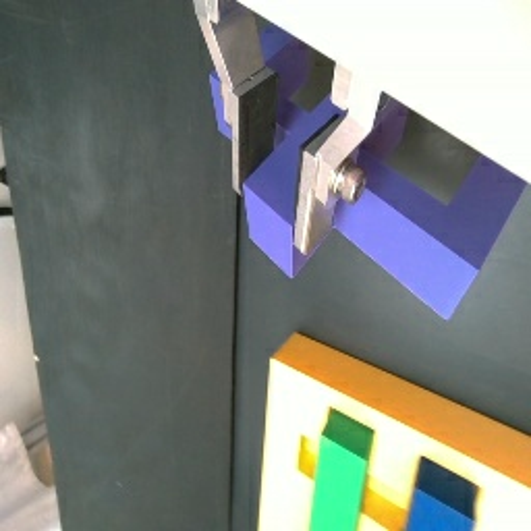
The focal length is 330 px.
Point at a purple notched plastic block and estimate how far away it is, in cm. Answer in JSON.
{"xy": [434, 249], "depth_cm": 13.9}
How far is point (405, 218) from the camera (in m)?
0.143
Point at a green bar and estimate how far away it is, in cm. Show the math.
Pixel: (345, 444)
Endpoints: (317, 469), (364, 476)
Size in pixels = √((364 - 317)² + (476 - 469)²) = 48 px
Real size ≈ 3.7 cm
Distance from the camera = focal length × real size / size in pixels = 330 × 3.7 / 48 = 25.4 cm
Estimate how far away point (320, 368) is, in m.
0.294
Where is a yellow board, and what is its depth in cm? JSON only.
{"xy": [308, 378], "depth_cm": 28.4}
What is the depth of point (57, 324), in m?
0.320
